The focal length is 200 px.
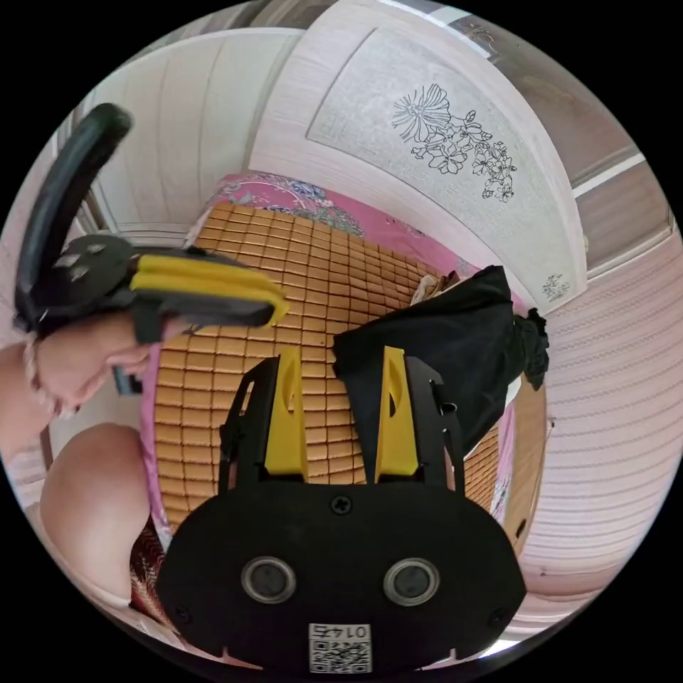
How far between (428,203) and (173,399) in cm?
68.4

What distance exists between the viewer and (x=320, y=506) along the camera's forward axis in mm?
43

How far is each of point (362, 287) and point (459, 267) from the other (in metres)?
0.451

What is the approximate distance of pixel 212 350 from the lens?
24.6cm

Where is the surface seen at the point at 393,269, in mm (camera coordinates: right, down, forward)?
(115, -178, 424)

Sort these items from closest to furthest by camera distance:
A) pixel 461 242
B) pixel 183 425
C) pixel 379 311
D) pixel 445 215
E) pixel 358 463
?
pixel 183 425, pixel 358 463, pixel 379 311, pixel 445 215, pixel 461 242

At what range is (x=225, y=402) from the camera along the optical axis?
9.44 inches

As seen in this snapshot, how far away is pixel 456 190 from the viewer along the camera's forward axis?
0.369 m

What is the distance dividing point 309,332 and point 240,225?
0.812ft

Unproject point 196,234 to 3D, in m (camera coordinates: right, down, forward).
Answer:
(-0.270, -0.209, 0.271)

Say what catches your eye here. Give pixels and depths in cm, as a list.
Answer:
- mat [298, 269]: 32.8 cm

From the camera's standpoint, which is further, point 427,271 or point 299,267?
point 427,271

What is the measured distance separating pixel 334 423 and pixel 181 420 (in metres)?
0.226

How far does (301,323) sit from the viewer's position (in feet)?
1.018

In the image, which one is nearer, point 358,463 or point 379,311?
point 358,463

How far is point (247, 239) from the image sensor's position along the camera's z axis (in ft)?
0.988

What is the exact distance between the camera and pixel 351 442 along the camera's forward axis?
30.2 cm

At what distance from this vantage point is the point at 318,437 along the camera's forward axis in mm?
283
